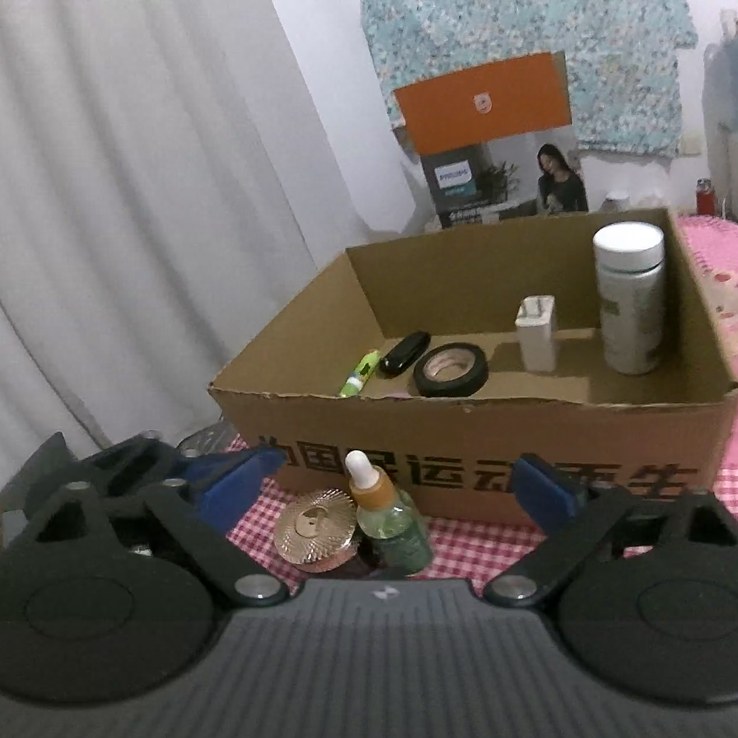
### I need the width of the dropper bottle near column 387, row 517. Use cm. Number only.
3.2

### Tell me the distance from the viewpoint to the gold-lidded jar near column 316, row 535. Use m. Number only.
0.244

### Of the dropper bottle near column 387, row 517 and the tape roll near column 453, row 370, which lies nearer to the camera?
dropper bottle

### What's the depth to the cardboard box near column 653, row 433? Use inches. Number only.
6.3

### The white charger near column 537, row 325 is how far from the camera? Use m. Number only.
0.336

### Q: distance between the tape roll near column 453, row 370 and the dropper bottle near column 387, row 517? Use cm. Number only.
19.8

